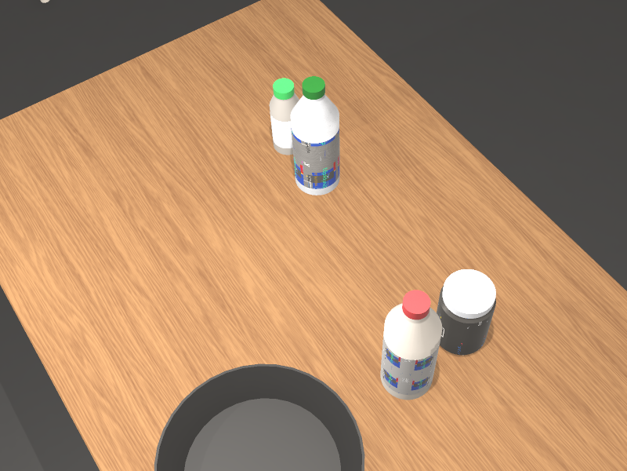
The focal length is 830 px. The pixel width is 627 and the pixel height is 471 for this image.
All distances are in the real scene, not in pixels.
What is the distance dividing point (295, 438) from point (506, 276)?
1.193ft

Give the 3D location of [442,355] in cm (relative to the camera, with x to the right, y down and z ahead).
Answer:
(16.5, 15.3, 106.7)

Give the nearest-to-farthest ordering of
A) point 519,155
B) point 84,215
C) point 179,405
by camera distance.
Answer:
point 179,405 < point 84,215 < point 519,155

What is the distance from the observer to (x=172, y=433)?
981 millimetres

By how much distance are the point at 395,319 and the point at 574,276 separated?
33.1 centimetres

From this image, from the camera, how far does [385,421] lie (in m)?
1.018

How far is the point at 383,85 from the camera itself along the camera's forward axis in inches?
52.95

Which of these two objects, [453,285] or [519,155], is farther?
[519,155]

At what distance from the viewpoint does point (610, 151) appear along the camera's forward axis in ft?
6.779

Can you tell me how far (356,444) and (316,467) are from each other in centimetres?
6.1

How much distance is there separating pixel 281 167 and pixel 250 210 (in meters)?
0.091

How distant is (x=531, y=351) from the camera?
3.497 ft

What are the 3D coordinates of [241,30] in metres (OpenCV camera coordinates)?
(-0.123, -0.352, 1.430)

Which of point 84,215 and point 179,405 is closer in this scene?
point 179,405

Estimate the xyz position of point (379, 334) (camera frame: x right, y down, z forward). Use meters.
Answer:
(0.086, 0.129, 1.086)

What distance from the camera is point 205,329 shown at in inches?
43.26

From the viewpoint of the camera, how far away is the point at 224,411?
1.027 meters

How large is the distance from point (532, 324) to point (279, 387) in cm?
34.1

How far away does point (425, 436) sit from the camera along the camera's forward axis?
3.300ft

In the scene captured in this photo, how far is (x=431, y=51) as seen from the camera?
228.9cm

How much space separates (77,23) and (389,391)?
1.763 meters

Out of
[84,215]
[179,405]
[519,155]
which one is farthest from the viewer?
[519,155]
